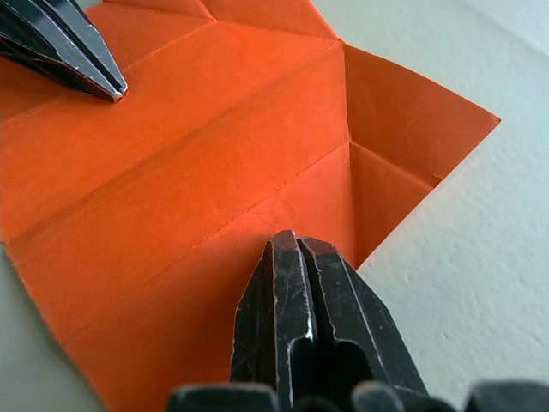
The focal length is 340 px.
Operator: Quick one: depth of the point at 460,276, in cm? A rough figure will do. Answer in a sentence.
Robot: From where the picture was taken, the point at 460,276 is about 10 centimeters away.
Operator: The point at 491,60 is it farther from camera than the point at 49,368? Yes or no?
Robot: Yes
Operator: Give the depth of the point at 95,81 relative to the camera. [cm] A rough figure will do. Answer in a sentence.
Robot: From the lens, the point at 95,81 is about 12 centimeters away.
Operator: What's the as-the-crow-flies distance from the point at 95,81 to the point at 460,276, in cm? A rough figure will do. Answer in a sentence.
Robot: The distance of the point at 95,81 from the point at 460,276 is about 14 centimeters.
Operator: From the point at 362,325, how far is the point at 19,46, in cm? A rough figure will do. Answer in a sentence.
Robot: The point at 362,325 and the point at 19,46 are 13 centimeters apart.
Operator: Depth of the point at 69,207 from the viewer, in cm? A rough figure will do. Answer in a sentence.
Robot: The point at 69,207 sits 10 centimeters from the camera.
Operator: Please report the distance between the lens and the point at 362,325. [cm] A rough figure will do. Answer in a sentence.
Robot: The point at 362,325 has a depth from the camera of 6 centimeters.
